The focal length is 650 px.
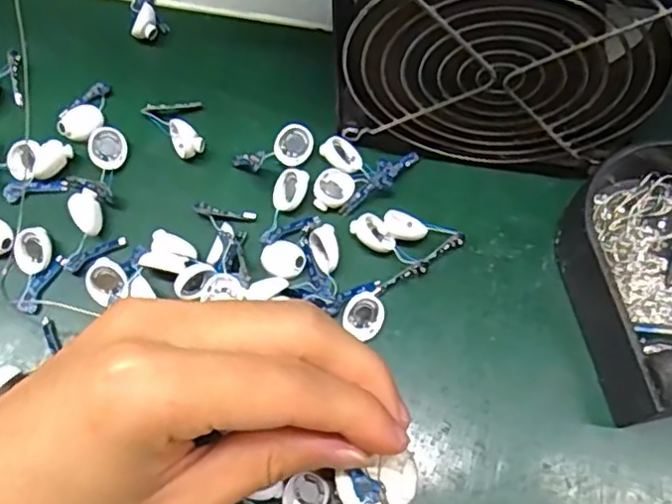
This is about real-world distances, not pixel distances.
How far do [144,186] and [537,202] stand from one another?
0.17 metres

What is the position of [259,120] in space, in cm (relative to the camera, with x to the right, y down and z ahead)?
(-3.5, -6.1, 29.9)

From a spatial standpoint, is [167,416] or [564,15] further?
[564,15]

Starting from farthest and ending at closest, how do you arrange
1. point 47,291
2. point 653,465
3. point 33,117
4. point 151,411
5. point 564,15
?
point 33,117 > point 47,291 > point 653,465 > point 564,15 > point 151,411

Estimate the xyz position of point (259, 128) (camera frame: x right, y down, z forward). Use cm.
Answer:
(-3.5, -5.7, 29.7)

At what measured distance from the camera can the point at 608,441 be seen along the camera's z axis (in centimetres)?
24.2

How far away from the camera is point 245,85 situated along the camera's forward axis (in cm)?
30.7

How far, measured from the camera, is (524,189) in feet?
0.92

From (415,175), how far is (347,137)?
0.111 feet

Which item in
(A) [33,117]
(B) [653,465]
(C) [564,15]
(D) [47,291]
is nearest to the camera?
(C) [564,15]

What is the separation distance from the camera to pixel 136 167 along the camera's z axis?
285 millimetres

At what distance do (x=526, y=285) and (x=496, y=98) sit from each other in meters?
0.08

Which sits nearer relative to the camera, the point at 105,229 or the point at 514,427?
the point at 514,427

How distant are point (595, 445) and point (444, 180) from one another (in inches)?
4.80

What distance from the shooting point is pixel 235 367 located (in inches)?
6.70

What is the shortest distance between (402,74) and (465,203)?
2.68 inches

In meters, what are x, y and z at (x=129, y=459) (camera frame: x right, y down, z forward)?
(-0.054, 0.054, 0.168)

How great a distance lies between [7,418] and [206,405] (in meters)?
0.06

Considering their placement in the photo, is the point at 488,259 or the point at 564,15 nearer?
the point at 564,15

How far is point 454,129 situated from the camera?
0.870 feet

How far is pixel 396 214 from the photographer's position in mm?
268

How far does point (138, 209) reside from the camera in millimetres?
278

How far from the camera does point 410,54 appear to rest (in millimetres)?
226
